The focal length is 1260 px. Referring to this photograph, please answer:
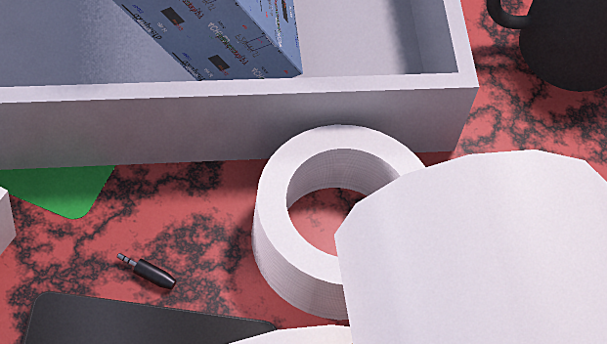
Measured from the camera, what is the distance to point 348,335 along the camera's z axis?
53.2 centimetres

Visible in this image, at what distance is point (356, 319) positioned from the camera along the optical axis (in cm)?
43.5

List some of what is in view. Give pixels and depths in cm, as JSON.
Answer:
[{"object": "plug", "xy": [150, 272], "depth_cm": 76.1}, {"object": "mug", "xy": [585, 7], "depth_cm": 80.5}]

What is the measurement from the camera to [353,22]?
2.894ft

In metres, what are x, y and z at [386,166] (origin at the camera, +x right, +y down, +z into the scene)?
(0.051, -0.003, 0.776)

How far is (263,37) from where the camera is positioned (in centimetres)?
77.6

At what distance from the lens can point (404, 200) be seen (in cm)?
42.4

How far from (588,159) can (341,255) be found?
17.22 inches

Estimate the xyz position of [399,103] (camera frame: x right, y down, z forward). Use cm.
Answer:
(5.9, -4.3, 78.1)

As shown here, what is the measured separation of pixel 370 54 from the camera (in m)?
0.870

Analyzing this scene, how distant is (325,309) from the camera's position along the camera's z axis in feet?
2.484

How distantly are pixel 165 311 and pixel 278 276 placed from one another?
0.070 metres

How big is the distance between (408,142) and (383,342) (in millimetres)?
418

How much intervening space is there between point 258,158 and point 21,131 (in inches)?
6.04

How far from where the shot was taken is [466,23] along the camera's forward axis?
89.7 cm
